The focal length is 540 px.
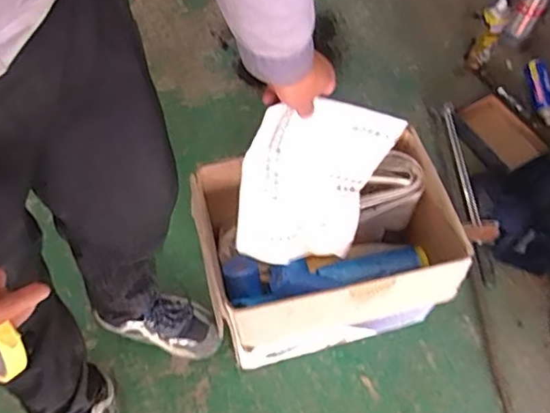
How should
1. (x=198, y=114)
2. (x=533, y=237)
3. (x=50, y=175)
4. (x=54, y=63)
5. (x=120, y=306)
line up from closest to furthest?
(x=54, y=63) → (x=50, y=175) → (x=120, y=306) → (x=533, y=237) → (x=198, y=114)

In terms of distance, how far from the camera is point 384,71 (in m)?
1.503

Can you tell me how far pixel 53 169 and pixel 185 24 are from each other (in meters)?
1.075

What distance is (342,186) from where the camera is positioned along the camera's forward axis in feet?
2.784

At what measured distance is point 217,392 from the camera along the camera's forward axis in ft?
3.508

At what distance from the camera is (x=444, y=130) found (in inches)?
54.62

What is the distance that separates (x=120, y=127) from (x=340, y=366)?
2.295ft

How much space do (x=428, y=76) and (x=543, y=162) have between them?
0.368 metres

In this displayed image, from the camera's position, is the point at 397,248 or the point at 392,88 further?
the point at 392,88

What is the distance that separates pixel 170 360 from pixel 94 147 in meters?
0.585

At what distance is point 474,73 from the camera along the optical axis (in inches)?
59.22

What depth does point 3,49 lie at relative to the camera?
44.9cm

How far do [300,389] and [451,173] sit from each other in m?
0.637

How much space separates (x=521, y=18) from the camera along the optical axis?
1533 millimetres

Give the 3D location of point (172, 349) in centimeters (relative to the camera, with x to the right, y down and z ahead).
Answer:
(-20.2, 28.0, 107.2)

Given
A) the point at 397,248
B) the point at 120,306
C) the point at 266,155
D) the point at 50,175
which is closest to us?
the point at 50,175

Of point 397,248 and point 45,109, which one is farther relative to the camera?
point 397,248

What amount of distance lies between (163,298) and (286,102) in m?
0.579

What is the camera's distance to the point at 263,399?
42.16 inches

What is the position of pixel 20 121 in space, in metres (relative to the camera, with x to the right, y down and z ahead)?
(-0.241, -0.081, 0.508)

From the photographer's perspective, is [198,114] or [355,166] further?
[198,114]

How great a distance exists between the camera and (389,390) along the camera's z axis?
1092 millimetres

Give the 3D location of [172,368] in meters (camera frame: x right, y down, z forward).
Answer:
(-0.204, 0.321, 1.084)
